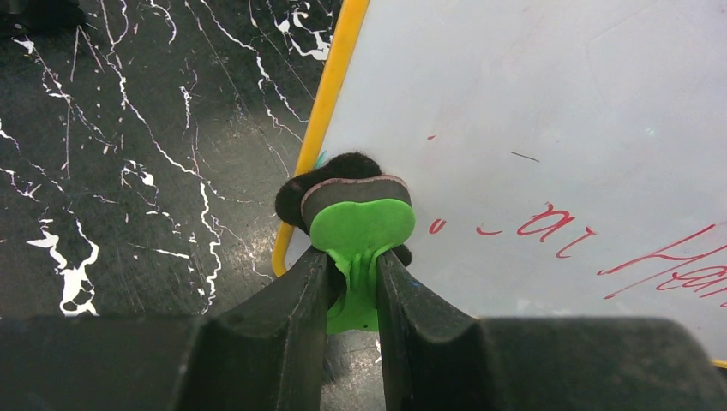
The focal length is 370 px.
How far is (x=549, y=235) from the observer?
15.1cm

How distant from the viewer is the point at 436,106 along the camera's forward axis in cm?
11.2

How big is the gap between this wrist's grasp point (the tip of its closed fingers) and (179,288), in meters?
0.105

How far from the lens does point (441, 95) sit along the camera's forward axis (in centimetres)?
10.9

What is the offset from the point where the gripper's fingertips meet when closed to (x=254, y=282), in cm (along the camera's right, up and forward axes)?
(-5.4, -2.2, 5.4)

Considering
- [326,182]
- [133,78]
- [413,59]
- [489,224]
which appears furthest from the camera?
[133,78]

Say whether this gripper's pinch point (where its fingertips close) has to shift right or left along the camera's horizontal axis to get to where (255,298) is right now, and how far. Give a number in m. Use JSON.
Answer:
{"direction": "left", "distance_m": 0.023}

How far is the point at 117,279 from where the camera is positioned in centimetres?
19.0

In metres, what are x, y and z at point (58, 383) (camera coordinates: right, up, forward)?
(-0.024, -0.014, 0.030)

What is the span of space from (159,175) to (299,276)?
14.3 cm

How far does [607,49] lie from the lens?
9.9 centimetres

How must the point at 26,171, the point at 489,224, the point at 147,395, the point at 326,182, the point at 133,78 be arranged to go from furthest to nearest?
the point at 133,78 → the point at 26,171 → the point at 489,224 → the point at 326,182 → the point at 147,395

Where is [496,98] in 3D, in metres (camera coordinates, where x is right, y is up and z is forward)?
(0.042, 0.033, 0.110)

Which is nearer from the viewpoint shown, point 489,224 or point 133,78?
point 489,224

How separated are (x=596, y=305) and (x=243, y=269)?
0.183 m

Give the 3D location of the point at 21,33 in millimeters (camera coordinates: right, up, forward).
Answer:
(-191, 100, 209)

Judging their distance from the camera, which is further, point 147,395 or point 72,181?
point 72,181

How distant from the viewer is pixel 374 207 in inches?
4.69

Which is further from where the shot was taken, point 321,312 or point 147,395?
point 321,312

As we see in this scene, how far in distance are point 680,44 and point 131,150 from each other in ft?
0.785

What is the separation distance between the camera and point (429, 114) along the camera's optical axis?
0.113 metres

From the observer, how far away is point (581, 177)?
13.2cm

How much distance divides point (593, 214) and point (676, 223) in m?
0.037

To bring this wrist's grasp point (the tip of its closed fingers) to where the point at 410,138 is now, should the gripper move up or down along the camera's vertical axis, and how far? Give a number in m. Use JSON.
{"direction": "up", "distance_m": 0.040}

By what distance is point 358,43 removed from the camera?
9.7 cm

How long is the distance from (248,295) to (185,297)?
3.2cm

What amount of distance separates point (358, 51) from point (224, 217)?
0.141 m
